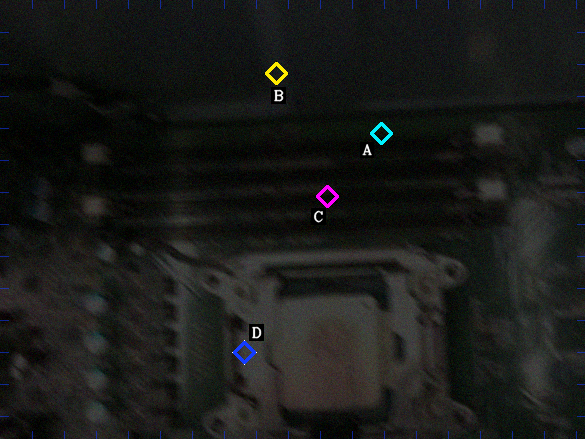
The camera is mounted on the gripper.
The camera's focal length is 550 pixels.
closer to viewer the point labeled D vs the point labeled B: the point labeled B
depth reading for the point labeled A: 216 mm
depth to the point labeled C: 216 mm
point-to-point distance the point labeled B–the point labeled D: 102 mm
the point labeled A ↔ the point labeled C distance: 33 mm
